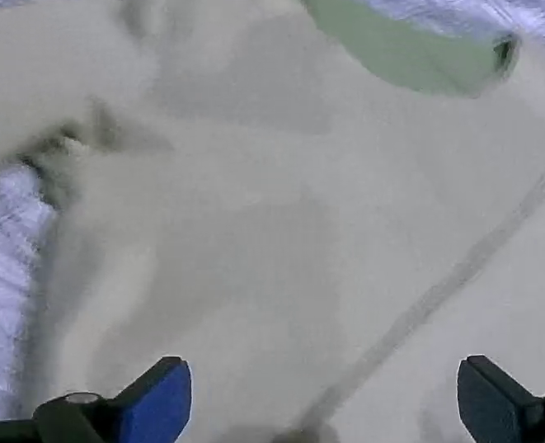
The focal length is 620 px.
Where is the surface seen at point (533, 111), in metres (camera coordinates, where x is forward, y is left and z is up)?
(0.336, -0.154, 0.066)

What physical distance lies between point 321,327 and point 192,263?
0.053 m

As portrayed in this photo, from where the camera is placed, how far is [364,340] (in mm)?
222

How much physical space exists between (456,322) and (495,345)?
0.062 feet

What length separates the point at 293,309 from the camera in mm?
223

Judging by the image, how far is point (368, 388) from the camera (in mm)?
210

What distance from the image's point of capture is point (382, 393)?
21.0 centimetres

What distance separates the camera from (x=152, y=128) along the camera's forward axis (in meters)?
0.256

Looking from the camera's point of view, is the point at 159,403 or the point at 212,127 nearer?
the point at 159,403

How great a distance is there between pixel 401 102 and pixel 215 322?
159 millimetres

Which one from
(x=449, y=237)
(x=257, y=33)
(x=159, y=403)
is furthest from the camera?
(x=257, y=33)

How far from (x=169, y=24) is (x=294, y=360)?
0.595 feet

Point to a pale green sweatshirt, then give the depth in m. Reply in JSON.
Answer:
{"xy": [295, 193], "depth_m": 0.255}

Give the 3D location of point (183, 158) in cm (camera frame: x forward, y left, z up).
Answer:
(25.1, 3.7, 2.6)

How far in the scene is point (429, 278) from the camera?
246 millimetres

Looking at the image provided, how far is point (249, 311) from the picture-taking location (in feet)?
0.717

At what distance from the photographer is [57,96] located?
24.5cm

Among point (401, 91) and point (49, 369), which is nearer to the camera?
point (49, 369)
